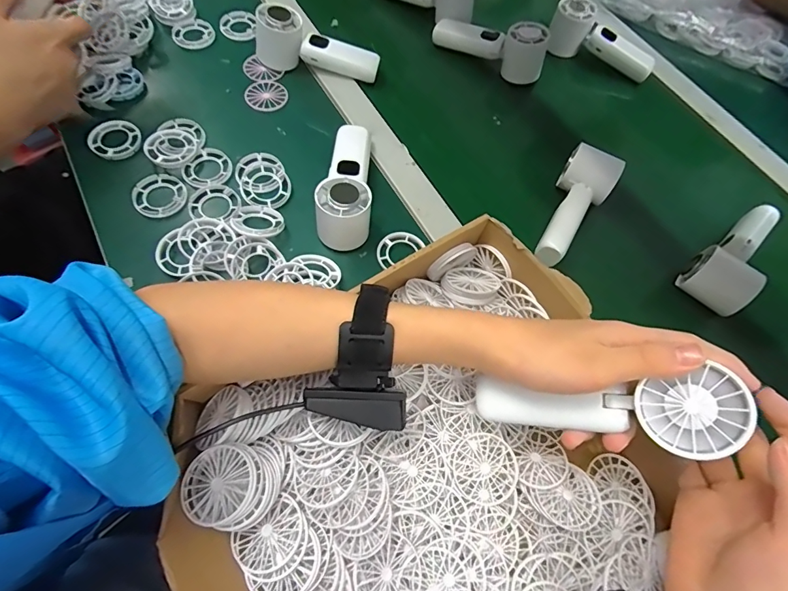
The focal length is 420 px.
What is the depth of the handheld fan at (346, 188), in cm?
44.6
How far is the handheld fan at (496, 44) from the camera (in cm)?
57.9
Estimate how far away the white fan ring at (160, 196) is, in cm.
44.5
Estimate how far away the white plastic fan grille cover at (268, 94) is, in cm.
52.9
